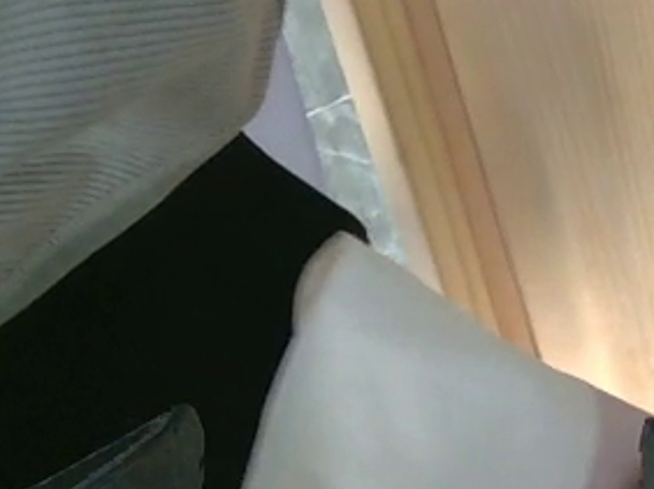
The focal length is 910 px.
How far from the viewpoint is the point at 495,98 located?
0.379 metres

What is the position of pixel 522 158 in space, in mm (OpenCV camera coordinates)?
(83, -36, 380)

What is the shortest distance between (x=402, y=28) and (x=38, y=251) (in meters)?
0.238

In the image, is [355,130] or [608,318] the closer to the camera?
[608,318]

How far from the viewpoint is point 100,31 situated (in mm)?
152

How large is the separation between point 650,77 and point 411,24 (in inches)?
4.08

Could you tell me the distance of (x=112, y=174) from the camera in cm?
17.6

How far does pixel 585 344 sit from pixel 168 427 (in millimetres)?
284

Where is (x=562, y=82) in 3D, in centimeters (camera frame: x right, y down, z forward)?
(9.2, -6.3, 35.3)

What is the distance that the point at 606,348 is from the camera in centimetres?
37.9

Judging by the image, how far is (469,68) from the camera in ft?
1.259

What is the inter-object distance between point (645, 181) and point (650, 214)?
0.043 ft

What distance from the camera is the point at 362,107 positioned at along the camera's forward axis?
37.9 centimetres

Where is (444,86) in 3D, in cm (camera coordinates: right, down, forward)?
(5.0, -6.6, 38.8)

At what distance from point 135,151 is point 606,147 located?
8.81 inches

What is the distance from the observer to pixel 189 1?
0.525ft

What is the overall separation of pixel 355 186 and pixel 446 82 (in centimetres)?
9.2

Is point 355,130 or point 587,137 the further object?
point 355,130

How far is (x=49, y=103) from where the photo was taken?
0.153 m

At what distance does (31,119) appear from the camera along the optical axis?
153 mm
